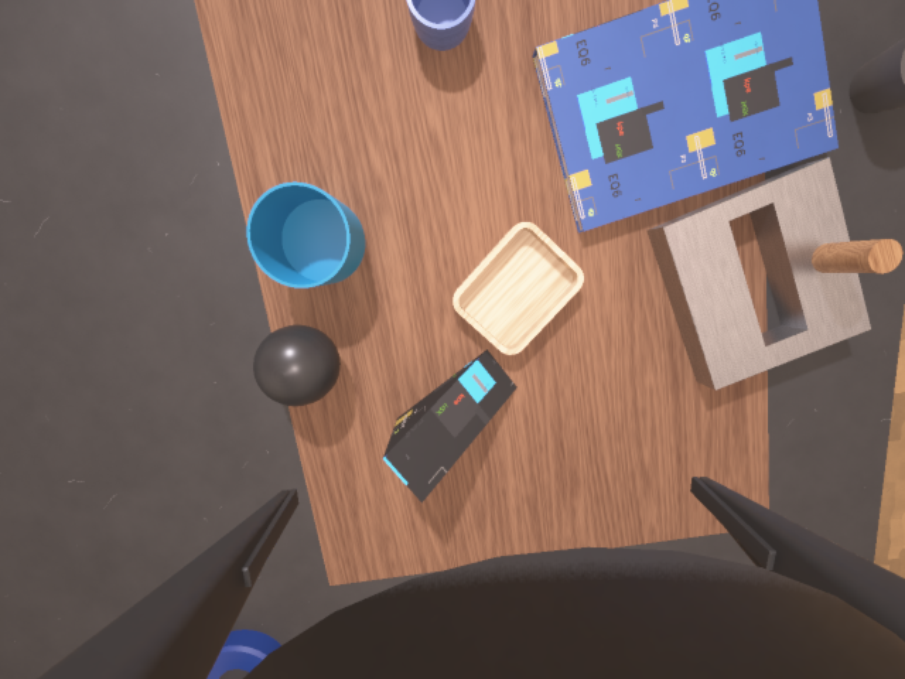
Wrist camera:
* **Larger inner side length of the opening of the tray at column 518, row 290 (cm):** 8.5 cm
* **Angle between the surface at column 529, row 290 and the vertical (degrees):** 90 degrees
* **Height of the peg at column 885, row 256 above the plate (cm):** 4.4 cm
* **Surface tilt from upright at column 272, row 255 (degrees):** 1 degree
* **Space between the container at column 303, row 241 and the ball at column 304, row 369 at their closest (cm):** 3.2 cm
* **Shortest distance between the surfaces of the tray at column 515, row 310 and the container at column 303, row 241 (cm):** 8.4 cm
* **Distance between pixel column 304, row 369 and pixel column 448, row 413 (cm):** 11.8 cm
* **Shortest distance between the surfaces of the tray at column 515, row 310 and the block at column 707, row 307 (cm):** 6.8 cm
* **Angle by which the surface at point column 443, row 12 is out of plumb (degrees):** 90 degrees
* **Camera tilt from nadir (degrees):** 10 degrees
